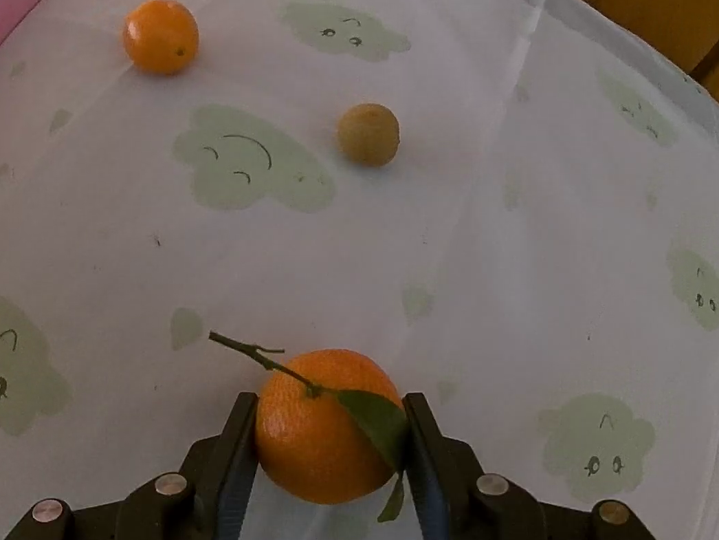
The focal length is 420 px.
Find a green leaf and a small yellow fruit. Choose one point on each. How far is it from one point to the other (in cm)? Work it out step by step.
Green leaf: at (379, 417), depth ≈ 9.4 cm
Small yellow fruit: at (367, 132), depth ≈ 14.4 cm
Gap in the image plane ≈ 8.6 cm
Depth gap = 14.4 − 9.4 = 5.0 cm
Total distance = √(gap in the image plane² + depth gap²) = √(8.6² + 5.0²) = 9.9 cm
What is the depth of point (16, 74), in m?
0.157
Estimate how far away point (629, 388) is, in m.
0.139
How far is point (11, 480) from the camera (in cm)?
10.3
